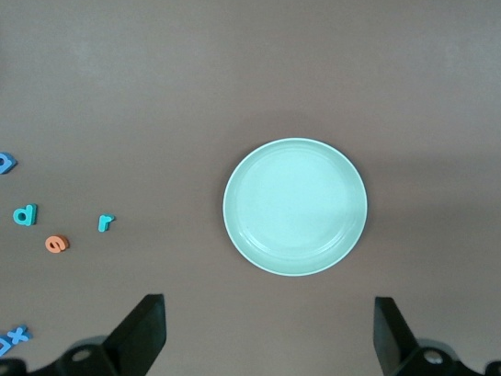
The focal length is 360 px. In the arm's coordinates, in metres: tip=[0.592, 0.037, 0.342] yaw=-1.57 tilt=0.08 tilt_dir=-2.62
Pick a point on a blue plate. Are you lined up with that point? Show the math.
Blue plate: pixel (295, 203)
Where the gripper would land: (276, 174)
Error right in the image ≈ 0.025 m
Error up in the image ≈ -0.043 m
Image right, in the arm's axes = (cos(yaw), sin(yaw)) = (cos(-1.57), sin(-1.57)) = (0.001, -1.000)
Image up, in the arm's axes = (-sin(yaw), cos(yaw)) = (1.000, 0.001)
Move = error right × image right + error up × image up = 0.025 × (0.001, -1.000) + (-0.043) × (1.000, 0.001) = (-0.043, -0.025) m
Target = tip + move = (0.592, 0.037) + (-0.043, -0.025) = (0.549, 0.012) m
Length of the move = √((-0.043)² + (-0.025)²) = 0.050 m
Lined up (within 0.02 m)? 0.050 ≥ 0.02, so no
